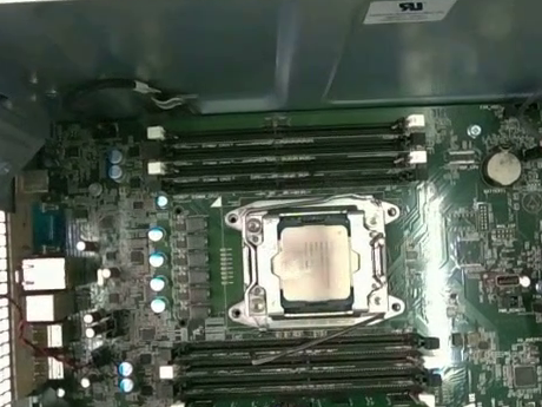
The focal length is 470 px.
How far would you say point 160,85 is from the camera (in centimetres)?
24.4

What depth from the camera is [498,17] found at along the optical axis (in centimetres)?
18.5

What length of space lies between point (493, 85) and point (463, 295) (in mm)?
120

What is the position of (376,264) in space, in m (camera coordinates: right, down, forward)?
(0.061, 0.036, 0.272)

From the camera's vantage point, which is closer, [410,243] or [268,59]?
[268,59]

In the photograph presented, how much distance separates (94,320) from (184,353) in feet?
0.181

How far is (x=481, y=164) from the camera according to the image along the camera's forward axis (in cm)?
28.4

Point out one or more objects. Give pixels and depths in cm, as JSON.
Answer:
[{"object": "cpu", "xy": [315, 261], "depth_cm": 26.9}, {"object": "thin metal lever", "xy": [316, 340], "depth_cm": 27.0}, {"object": "round coin battery", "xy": [500, 166], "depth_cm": 27.8}, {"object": "green motherboard", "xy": [450, 304], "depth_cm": 27.5}]

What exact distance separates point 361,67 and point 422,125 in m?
0.061

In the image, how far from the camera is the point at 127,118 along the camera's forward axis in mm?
283

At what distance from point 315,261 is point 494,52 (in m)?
0.137

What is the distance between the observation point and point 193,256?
27.1cm

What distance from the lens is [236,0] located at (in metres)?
0.142

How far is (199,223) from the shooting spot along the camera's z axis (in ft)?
0.896

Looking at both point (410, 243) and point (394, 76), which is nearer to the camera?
point (394, 76)

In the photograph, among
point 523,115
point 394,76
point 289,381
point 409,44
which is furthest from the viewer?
point 523,115

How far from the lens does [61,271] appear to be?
246 millimetres

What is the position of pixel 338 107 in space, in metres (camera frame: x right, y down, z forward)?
(0.040, -0.057, 0.286)
